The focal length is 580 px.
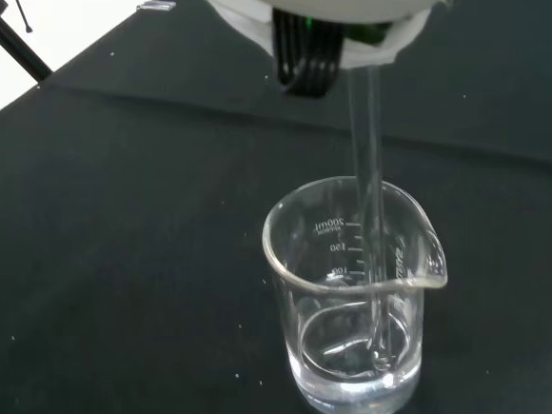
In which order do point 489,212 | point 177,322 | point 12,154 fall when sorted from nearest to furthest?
point 177,322 → point 489,212 → point 12,154

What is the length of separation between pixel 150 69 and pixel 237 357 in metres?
0.350

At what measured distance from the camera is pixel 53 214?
42.2 cm

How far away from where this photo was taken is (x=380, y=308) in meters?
0.274

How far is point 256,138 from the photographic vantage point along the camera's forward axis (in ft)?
1.512

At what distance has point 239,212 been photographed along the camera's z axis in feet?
1.309

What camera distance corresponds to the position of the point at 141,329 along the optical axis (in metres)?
0.335

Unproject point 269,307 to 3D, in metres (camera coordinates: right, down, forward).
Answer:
(-0.004, 0.058, 0.335)

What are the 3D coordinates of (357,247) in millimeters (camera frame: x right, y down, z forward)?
(39, 20, 282)

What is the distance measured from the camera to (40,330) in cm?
34.4

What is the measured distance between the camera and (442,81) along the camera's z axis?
1.597ft

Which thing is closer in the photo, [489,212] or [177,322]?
[177,322]

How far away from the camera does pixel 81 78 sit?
0.574 m

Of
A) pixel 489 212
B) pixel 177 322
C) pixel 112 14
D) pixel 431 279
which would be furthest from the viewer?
pixel 112 14

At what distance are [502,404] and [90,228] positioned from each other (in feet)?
0.915

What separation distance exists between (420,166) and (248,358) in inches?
7.41

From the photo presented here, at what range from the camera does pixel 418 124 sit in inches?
17.61

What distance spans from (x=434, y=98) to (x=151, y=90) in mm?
253

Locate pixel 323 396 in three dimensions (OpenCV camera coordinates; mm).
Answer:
(22, 88, 273)

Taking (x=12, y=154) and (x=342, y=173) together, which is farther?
(x=12, y=154)

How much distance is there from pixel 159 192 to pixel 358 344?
19.7cm

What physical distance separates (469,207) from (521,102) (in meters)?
0.129

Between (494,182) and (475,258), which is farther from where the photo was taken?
(494,182)
